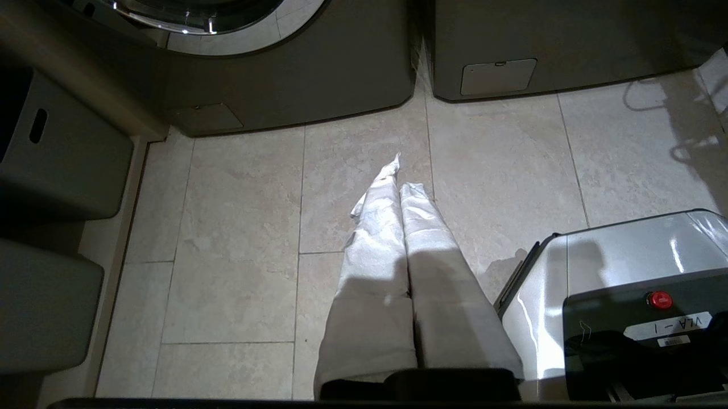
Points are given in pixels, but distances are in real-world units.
- Calculate the distance from the spot at pixel (217, 271) to the spot at pixel (196, 177). Roughly is fine.
- 29 centimetres
- Camera distance of the spot at pixel (305, 168)? Roughly is fine.
- 103 centimetres
- Camera-to-spot at pixel (348, 28) range? Roughly is fine.
- 76 centimetres
- how far away is the spot at pixel (263, 109) from the spot at pixel (157, 83)
Roughly is fine.
- 25 centimetres
